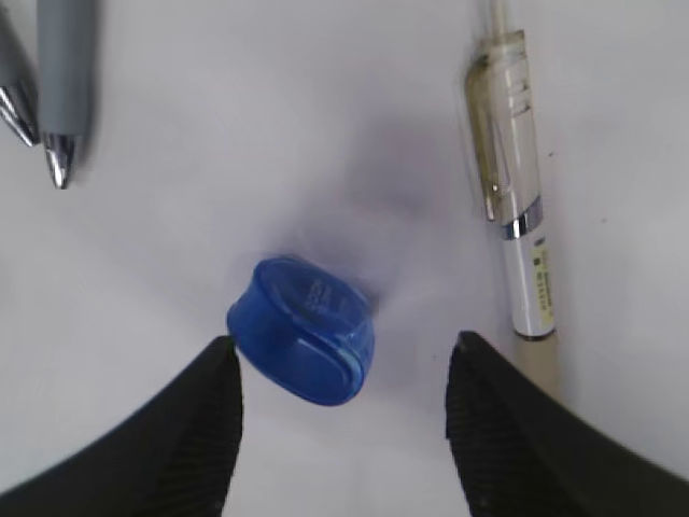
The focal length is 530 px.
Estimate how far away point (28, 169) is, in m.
0.151
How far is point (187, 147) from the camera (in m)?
0.147
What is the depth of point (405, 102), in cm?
14.1
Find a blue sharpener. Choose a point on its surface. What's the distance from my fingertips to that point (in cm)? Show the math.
Where the fingertips would meet: at (342, 349), depth ≈ 12.1 cm
Blue sharpener: at (304, 343), depth ≈ 12.8 cm
Forward = object depth - fingertip depth = 12.8 - 12.1 = 0.7 cm
Right of the fingertips ≈ -0.9 cm
Down from the fingertips ≈ 0.0 cm
Total distance = sqrt(forward^2 + right^2 + down^2) = sqrt(0.7^2 + (-0.9)^2 + 0.0^2) = 1.1 cm
